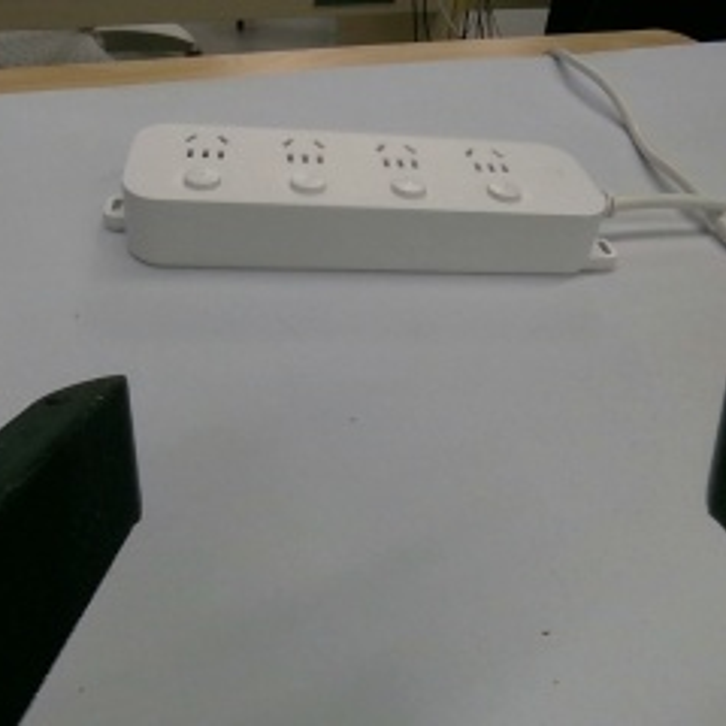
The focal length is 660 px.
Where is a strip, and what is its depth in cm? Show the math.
Pixel: (364, 195)
Opposite edges: (122, 194), (602, 204)
Span in the image = √((602 - 122)² + (204 - 194)²) = 480 px
Real span ≈ 19.7 cm
Distance from the camera = focal length × real span / span in the image = 660 × 19.7 / 480 = 27.1 cm
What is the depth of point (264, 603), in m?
0.170
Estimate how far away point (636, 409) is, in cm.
23.7
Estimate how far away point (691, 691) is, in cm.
16.3
